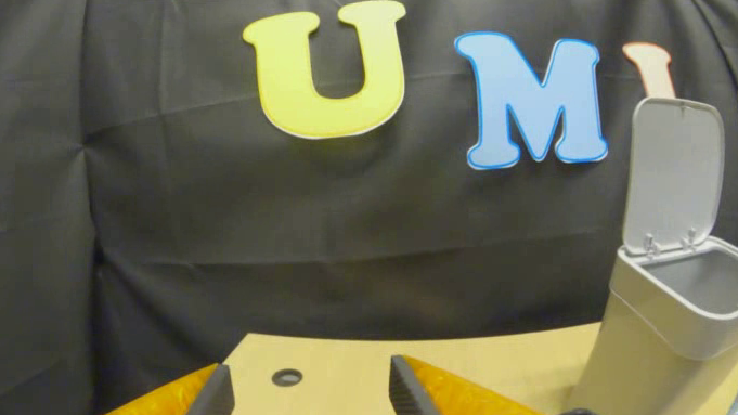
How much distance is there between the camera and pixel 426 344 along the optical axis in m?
0.679

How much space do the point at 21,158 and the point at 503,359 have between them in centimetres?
119.4

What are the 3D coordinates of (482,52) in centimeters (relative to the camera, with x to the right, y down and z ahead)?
(24.3, -34.5, 60.6)

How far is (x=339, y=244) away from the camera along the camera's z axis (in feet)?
2.309

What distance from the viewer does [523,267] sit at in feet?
2.298

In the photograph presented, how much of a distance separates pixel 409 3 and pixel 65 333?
48.93 inches

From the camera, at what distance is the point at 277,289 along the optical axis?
72.5cm

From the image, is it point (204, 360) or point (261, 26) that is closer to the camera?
point (261, 26)

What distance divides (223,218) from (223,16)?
1.728 ft

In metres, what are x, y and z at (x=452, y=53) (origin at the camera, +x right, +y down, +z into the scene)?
(0.181, -0.343, 0.618)

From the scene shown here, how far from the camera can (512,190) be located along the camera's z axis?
0.669m

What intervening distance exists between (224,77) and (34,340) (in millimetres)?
884

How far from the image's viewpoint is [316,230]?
0.701 metres

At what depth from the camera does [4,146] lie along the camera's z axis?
17.61 inches

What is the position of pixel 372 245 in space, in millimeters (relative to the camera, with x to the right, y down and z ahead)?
(8, 87, 696)

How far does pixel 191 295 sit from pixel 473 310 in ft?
2.193

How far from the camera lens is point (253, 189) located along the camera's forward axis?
27.00 inches

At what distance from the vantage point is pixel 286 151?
2.202ft

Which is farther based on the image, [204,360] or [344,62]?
[204,360]

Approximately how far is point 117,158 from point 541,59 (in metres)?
1.029
